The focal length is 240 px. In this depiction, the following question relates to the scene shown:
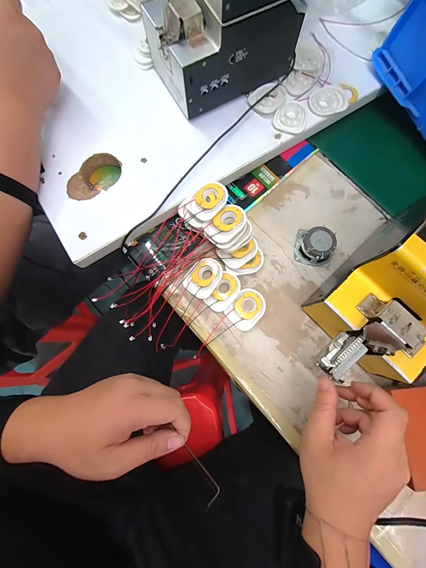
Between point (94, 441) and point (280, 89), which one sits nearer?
point (94, 441)

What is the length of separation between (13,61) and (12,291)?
349 millimetres

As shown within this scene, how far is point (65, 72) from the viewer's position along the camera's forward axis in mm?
392

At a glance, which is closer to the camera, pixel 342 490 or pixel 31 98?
pixel 342 490

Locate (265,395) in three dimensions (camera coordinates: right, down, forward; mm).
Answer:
(71, 150, 323)

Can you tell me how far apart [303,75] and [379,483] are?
1.746 ft

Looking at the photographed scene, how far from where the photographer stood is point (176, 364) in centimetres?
82.3

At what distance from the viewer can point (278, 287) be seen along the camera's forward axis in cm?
35.7

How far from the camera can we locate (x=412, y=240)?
215 mm

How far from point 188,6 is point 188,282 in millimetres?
333

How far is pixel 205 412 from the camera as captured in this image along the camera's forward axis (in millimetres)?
493

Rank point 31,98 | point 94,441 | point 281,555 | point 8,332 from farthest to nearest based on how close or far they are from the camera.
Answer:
1. point 8,332
2. point 31,98
3. point 281,555
4. point 94,441

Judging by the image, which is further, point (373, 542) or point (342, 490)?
point (373, 542)

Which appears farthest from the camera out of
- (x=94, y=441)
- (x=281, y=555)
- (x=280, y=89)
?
(x=280, y=89)

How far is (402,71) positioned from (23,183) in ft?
1.911

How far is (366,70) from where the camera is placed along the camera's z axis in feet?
1.304

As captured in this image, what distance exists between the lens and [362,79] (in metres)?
0.393

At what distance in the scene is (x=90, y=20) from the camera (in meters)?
0.425

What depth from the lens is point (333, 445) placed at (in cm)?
23.9

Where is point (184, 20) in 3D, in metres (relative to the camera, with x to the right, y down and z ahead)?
(-0.034, -0.318, 0.292)

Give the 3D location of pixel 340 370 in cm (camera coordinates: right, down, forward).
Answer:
(14.1, 9.6, 26.7)

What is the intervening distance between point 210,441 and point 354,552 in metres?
0.295

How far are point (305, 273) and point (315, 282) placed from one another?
0.019m
